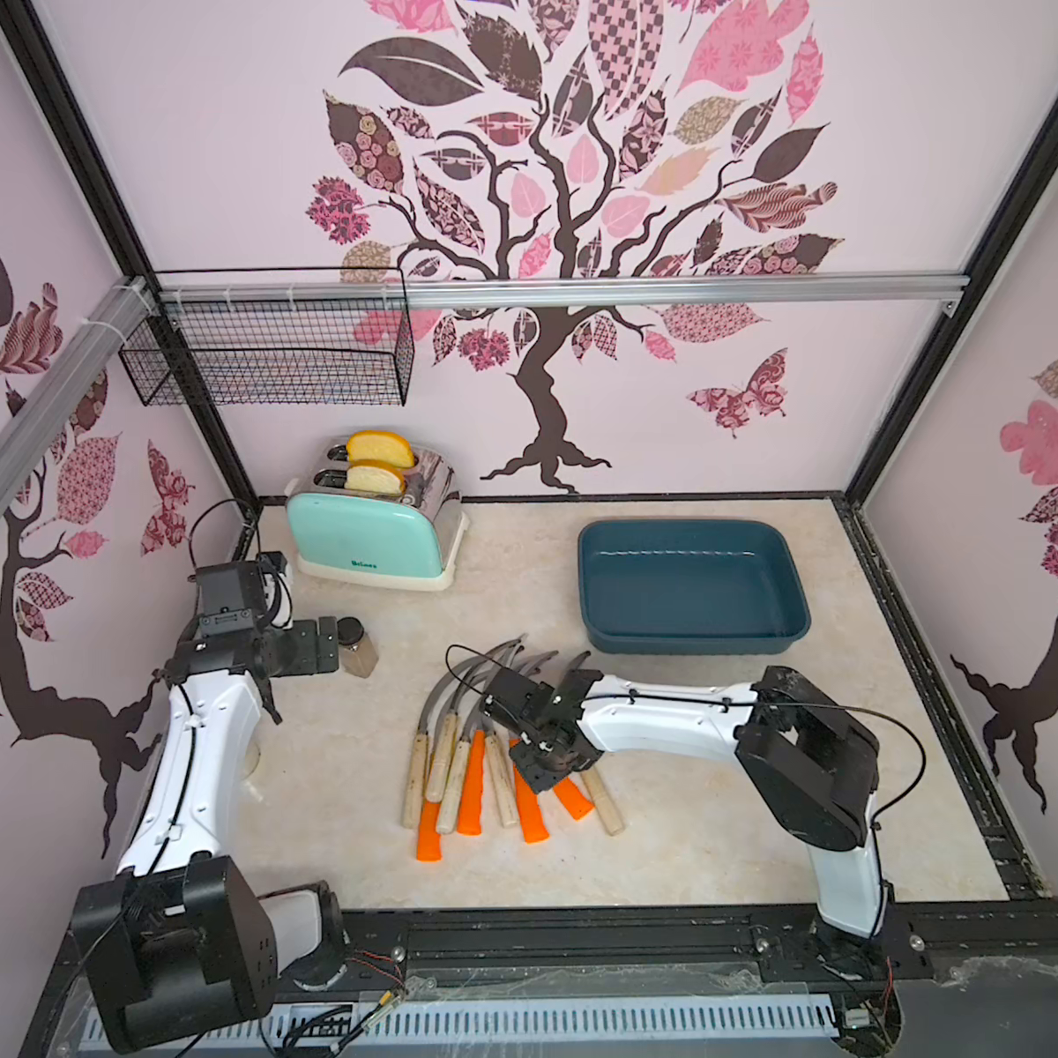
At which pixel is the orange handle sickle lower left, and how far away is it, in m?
(429, 833), 0.835 m
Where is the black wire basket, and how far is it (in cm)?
(188, 354), 99.4 cm
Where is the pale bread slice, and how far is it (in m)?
(363, 477), 1.004 m
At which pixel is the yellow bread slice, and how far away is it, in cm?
(382, 447), 102.7 cm
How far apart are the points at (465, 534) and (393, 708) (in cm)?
33.9
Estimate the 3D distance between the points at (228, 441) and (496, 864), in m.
0.849
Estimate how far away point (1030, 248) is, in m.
0.871
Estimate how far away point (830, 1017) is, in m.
0.718
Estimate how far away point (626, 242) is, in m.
0.913
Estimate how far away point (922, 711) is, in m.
0.957
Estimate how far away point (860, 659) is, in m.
1.013
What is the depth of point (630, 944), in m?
0.768
